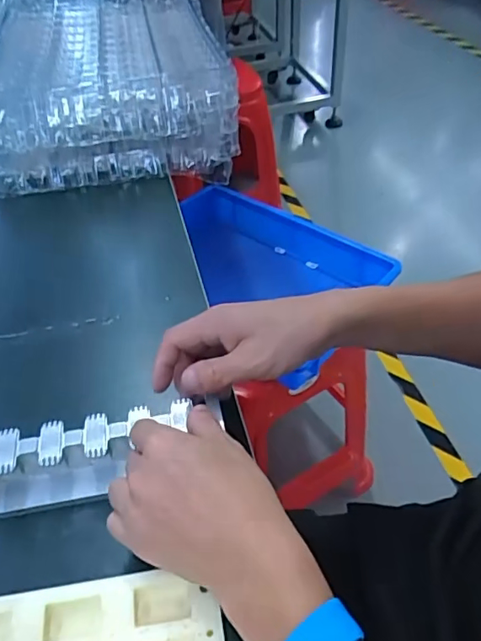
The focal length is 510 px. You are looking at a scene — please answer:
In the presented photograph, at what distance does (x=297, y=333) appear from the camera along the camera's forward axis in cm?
37.3

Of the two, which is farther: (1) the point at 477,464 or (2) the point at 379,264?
(1) the point at 477,464

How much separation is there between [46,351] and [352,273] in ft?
1.881

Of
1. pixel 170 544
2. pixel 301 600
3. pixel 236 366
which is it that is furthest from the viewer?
pixel 236 366

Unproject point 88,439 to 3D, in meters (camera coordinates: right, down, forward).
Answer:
(-0.112, 0.087, 0.374)

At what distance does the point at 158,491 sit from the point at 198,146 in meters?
0.544

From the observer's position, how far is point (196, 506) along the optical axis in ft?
0.916

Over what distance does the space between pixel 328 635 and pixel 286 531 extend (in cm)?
4.9

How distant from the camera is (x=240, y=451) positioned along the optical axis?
0.313 meters

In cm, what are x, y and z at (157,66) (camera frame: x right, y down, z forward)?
(-12.9, -39.1, 78.5)

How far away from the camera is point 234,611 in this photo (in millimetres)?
263

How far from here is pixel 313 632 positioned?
0.242 m

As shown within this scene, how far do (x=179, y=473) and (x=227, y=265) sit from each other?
2.421 feet

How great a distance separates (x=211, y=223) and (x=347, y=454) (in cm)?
53.1

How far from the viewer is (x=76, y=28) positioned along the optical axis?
0.906 m

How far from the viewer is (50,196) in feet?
2.304

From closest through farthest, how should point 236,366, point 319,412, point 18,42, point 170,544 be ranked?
point 170,544 < point 236,366 < point 18,42 < point 319,412

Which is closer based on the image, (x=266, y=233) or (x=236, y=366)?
(x=236, y=366)

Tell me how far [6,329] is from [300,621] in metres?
0.407

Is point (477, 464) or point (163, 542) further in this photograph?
point (477, 464)

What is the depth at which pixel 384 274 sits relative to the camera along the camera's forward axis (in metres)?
0.872

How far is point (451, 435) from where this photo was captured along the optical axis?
1.220 meters

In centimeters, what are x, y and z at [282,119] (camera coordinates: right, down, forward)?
(19.3, -93.1, 238.3)
